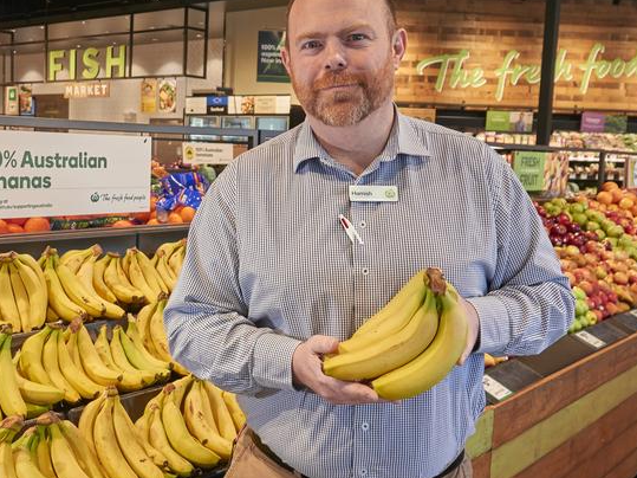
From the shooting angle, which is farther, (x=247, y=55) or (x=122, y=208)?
(x=247, y=55)

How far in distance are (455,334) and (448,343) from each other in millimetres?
21

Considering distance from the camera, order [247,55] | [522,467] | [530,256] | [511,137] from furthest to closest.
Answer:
[247,55] > [511,137] > [522,467] > [530,256]

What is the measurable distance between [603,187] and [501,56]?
629 cm

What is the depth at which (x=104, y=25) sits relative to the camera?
15.0 m

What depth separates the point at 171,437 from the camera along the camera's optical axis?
233cm

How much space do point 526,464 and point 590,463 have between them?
72 centimetres

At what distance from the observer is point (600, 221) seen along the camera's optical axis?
5231 mm

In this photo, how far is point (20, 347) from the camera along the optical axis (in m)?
2.46

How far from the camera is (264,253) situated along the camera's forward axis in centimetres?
151

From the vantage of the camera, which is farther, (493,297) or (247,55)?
(247,55)

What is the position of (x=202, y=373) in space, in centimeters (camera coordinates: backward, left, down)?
(-150, 23, 27)

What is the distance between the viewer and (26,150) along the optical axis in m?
2.68

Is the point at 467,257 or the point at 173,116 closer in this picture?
the point at 467,257

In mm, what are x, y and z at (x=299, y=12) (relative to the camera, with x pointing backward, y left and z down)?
(-1509, 38, -457)

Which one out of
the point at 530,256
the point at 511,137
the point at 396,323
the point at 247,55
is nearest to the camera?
the point at 396,323

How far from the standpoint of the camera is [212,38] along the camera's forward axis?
14130 mm

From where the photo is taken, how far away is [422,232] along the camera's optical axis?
1.50m

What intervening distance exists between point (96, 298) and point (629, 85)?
1168 centimetres

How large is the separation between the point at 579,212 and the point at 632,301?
3.54 ft

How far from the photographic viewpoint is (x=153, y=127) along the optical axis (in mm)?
3282

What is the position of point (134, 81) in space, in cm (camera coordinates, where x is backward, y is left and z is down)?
(-1495, 371, -318)

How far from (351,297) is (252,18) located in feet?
41.6
